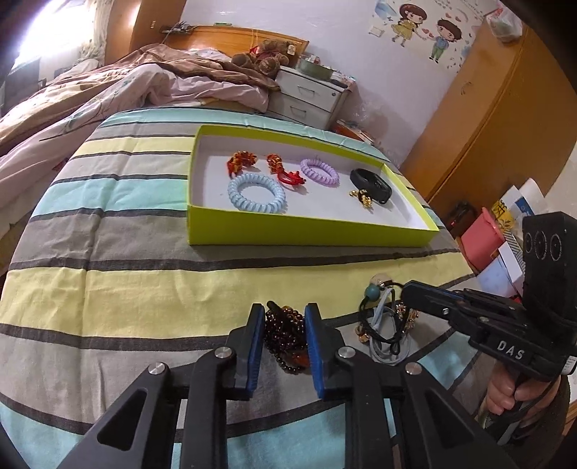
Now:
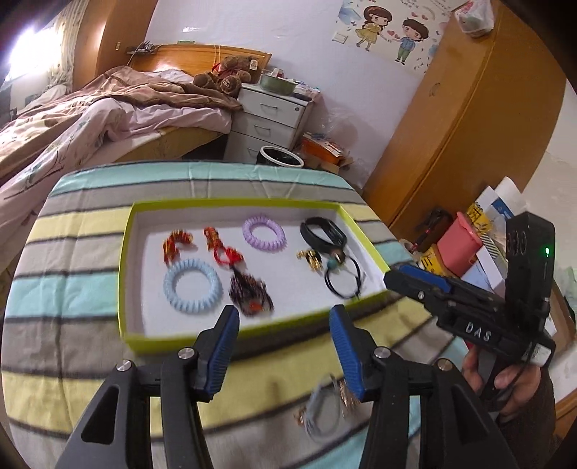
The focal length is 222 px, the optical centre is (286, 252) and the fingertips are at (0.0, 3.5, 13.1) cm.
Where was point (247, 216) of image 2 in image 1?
[303, 157]
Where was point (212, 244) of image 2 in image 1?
[275, 168]
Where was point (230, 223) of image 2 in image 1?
[287, 160]
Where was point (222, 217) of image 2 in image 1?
[282, 152]
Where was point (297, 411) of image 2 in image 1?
[358, 325]
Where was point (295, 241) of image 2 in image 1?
[346, 184]
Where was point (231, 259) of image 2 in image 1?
[293, 181]
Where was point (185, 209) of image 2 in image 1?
[248, 139]
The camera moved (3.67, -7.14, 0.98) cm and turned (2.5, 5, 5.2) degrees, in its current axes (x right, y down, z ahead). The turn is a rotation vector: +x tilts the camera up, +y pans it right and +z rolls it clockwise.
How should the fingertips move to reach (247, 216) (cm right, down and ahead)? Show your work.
Match in image 1: (303, 157)
Lens distortion: too large to triangulate
Depth by eye ≈ 26.9 cm
Right of the camera ≈ -4.8 cm
Down from the camera ≈ -4.5 cm
From the fingertips = (right, down, depth) - fingertips = (-4.8, -4.5, 26.9) - (0.0, 3.5, 13.1) = (-4.8, -8.0, 13.8) cm
Would closing now pinch that exact spot? no
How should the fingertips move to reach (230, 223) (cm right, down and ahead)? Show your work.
Match in image 1: (287, 160)
Lens distortion: too large to triangulate
Depth by eye ≈ 26.0 cm
Right of the camera ≈ -6.7 cm
Down from the camera ≈ -3.5 cm
From the fingertips = (right, down, depth) - fingertips = (-6.7, -3.5, 26.0) - (0.0, 3.5, 13.1) = (-6.7, -7.0, 12.9) cm
Would closing now pinch that exact spot? no
